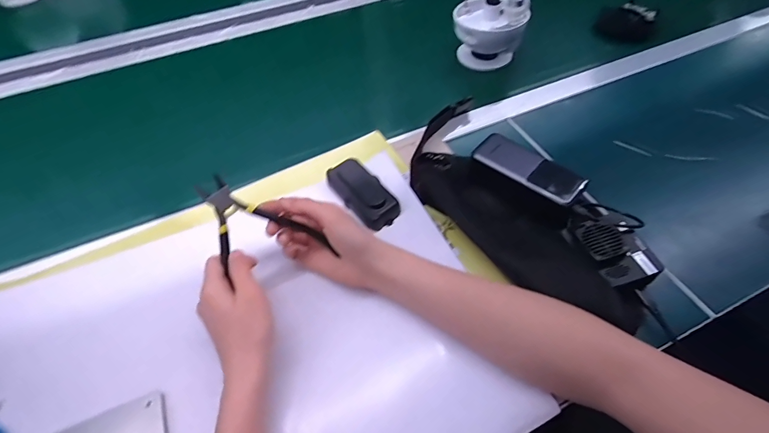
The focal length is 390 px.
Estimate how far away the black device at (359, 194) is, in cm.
49.1
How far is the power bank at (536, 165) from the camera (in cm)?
45.7
